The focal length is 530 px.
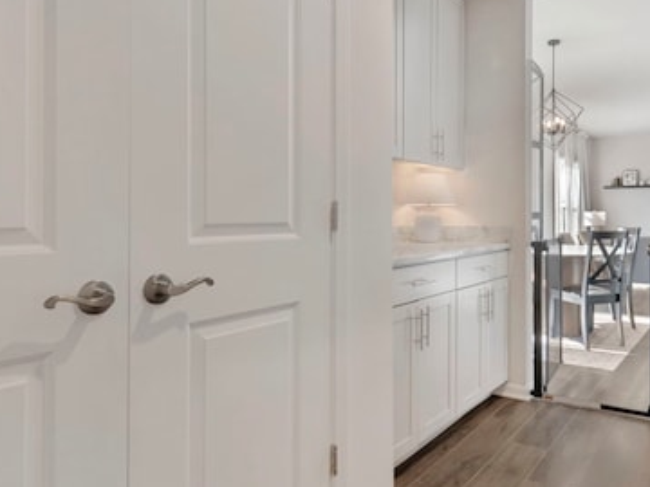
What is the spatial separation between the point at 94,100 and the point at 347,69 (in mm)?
783

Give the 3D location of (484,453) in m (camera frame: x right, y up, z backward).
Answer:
(0.74, -0.96, -2.43)

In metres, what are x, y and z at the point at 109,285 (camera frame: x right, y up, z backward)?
(-0.41, -0.08, -1.16)

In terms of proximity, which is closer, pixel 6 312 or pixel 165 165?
pixel 6 312

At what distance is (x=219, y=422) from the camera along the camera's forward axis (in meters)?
1.39

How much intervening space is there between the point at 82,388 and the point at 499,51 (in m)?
2.82

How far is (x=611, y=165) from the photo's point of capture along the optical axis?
907 cm

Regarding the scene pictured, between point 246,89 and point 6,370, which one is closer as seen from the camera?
point 6,370

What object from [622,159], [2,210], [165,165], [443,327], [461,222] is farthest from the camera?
[622,159]

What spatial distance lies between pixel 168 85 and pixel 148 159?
6.8 inches

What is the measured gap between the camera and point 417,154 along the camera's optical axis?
110 inches

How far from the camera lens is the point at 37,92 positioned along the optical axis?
1042 mm

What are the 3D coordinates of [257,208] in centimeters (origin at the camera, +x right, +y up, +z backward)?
(-17, 10, -143)

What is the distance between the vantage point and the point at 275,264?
148 centimetres

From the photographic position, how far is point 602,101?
6.31 meters

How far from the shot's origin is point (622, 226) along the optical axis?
29.4 feet

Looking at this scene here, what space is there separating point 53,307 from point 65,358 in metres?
0.10

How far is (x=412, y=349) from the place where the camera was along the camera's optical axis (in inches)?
90.7

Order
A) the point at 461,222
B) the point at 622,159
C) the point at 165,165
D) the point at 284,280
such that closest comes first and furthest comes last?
the point at 165,165
the point at 284,280
the point at 461,222
the point at 622,159

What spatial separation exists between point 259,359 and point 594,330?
425 cm

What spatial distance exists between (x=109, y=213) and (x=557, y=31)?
3984 millimetres

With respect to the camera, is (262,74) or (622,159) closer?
(262,74)

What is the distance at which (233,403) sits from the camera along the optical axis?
1416 millimetres
